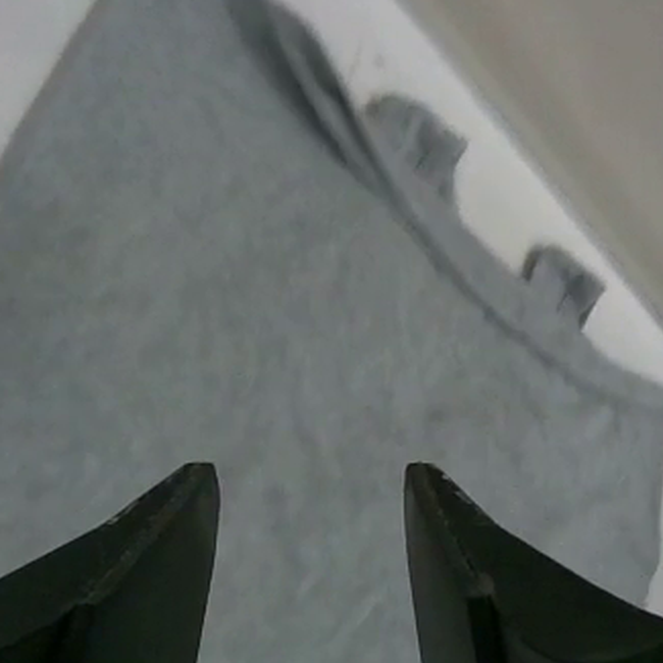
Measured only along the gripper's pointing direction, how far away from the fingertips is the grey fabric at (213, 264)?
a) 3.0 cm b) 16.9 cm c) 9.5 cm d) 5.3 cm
b) 16.9 cm
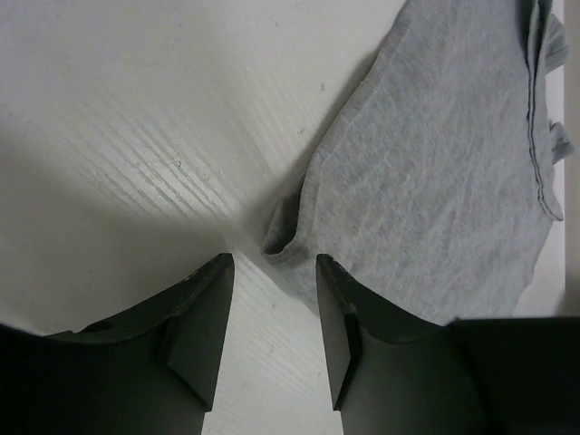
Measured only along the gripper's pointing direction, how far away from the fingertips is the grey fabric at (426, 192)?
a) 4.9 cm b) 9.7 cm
b) 9.7 cm
